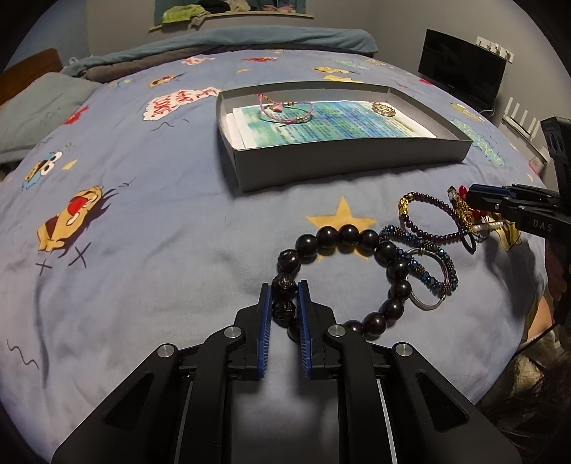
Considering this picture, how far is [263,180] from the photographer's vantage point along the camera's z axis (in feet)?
0.513

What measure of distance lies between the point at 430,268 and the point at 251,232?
0.134 metres

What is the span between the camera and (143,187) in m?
0.166

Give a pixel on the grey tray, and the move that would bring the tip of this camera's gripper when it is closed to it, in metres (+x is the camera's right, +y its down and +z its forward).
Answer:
(339, 161), offset (0.042, -0.094, 0.032)

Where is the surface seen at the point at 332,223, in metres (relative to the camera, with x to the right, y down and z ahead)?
(0.032, -0.009, 0.149)

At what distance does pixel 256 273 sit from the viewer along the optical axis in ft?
0.406

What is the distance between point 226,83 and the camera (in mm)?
368

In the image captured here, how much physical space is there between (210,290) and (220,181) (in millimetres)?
96

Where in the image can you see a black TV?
[460,70]

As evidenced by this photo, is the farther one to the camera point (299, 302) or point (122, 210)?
point (122, 210)

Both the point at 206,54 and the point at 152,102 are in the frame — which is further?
the point at 206,54

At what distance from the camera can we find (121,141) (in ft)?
0.741

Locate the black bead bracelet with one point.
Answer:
(348, 234)

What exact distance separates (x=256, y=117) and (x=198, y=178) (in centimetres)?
13.4

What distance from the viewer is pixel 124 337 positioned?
87mm

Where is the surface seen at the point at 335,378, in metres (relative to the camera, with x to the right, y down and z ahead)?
(0.017, 0.049, 0.063)

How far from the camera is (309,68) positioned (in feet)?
1.586

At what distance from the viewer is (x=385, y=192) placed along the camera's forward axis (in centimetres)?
16.8

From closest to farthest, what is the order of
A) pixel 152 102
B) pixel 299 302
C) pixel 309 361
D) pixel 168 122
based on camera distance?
pixel 309 361
pixel 299 302
pixel 168 122
pixel 152 102

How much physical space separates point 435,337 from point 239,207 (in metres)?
0.165

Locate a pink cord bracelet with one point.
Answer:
(286, 109)
